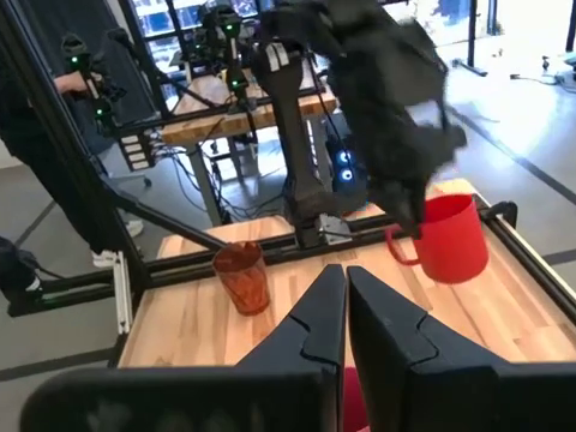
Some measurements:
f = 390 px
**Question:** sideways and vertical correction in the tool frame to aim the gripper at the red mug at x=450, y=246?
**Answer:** It's 0.148 meters right and 0.142 meters down.

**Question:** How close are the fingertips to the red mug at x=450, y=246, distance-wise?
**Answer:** Something like 0.385 meters.

